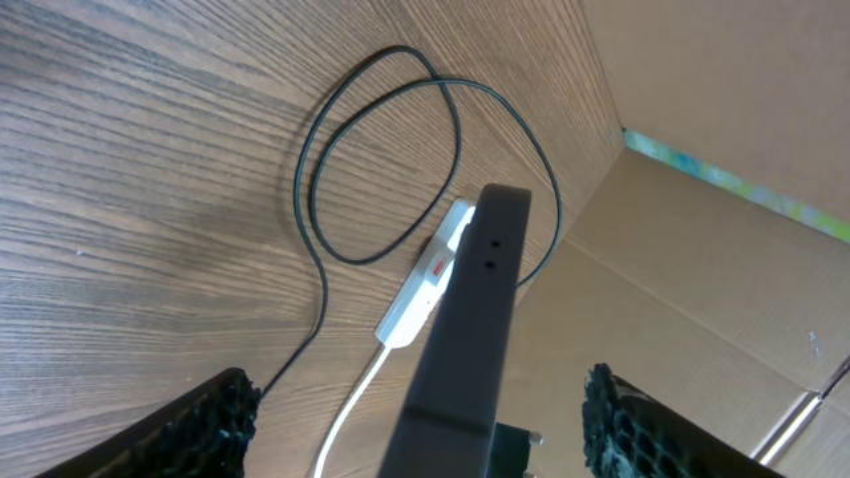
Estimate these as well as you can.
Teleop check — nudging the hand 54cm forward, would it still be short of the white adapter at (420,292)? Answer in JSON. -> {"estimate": false}
